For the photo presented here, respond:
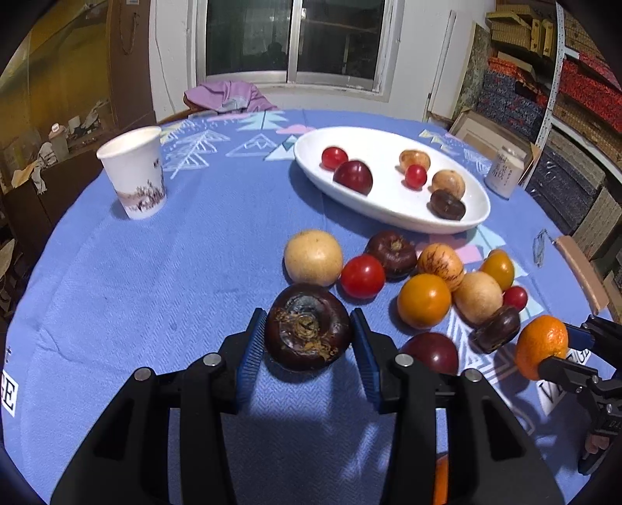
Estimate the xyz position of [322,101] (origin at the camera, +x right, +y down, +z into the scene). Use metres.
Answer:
(0.089, -0.886, 1.159)

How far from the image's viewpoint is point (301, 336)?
0.104 metres

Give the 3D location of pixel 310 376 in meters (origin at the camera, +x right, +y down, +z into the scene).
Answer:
(0.002, 0.069, 0.126)

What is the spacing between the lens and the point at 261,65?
1.044 meters

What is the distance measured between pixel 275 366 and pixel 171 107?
4.767ft

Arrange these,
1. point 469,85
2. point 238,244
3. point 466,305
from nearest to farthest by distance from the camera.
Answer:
point 466,305
point 238,244
point 469,85

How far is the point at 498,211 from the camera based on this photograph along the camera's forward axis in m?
0.290

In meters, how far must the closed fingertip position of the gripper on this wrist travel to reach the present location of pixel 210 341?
0.063

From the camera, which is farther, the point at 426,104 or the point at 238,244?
the point at 426,104

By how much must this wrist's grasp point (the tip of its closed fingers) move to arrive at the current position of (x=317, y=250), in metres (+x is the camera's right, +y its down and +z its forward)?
(0.007, -0.039, 0.026)

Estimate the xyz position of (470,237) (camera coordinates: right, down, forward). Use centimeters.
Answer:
(18.7, -2.1, 22.8)

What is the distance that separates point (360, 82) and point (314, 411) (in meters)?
1.605

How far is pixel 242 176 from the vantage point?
0.272 meters

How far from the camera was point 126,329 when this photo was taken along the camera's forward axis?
0.415ft

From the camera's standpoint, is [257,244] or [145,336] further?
[257,244]

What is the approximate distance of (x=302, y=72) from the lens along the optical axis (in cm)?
109.5

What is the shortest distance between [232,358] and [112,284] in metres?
0.149

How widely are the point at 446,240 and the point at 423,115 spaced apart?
59.15 inches

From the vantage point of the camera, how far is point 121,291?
0.476 feet

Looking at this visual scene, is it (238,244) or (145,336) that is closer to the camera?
(145,336)

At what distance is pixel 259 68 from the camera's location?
1.054 metres

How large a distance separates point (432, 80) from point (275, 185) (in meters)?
1.533

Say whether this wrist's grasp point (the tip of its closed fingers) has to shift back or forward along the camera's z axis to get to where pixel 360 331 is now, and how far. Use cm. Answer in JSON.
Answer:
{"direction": "back", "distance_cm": 3.3}

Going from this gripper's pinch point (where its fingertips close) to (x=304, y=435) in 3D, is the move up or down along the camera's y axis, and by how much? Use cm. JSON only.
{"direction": "down", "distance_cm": 6.0}

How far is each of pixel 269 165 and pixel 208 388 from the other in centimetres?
28.4

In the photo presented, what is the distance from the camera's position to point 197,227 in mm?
204

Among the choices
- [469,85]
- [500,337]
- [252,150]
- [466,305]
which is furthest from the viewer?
[469,85]
